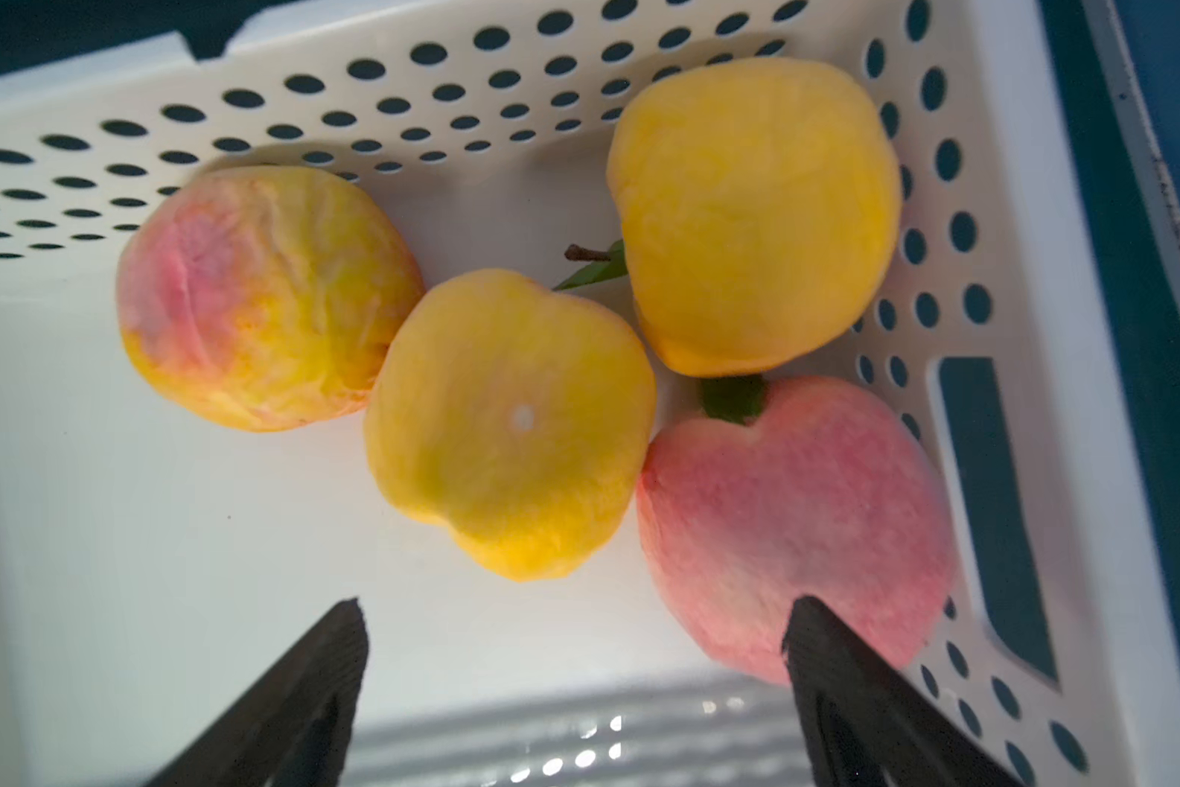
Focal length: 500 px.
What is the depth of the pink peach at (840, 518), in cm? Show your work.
True size ≈ 7.3 cm
Endpoints: (643, 551), (947, 501)
Size in pixels = sqrt((947 - 643)^2 + (551 - 501)^2) = 308 px
Depth = focal length * true size / size in pixels = 500 * 7.3 / 308 = 11.9 cm
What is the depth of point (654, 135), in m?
0.120
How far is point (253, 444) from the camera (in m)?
0.181
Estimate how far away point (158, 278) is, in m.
0.121
